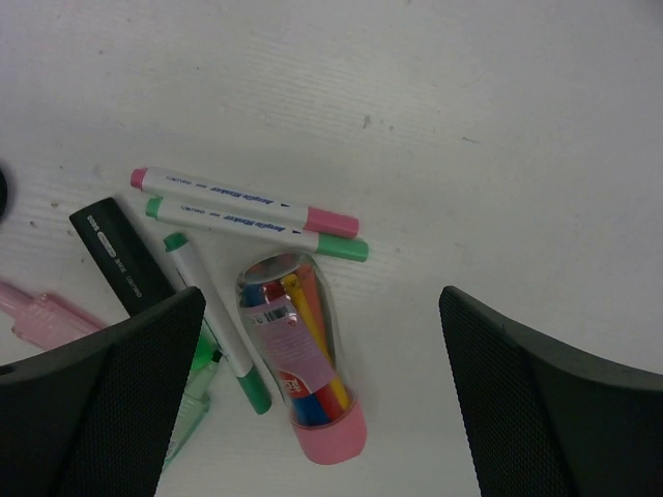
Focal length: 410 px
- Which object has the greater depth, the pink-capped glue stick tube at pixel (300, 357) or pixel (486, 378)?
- the pink-capped glue stick tube at pixel (300, 357)
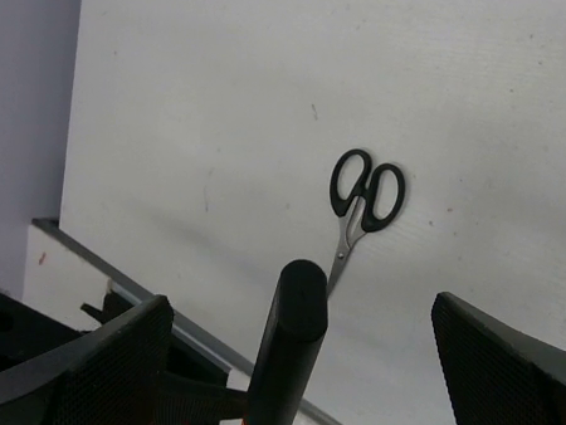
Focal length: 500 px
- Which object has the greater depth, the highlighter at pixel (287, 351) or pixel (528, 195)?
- pixel (528, 195)
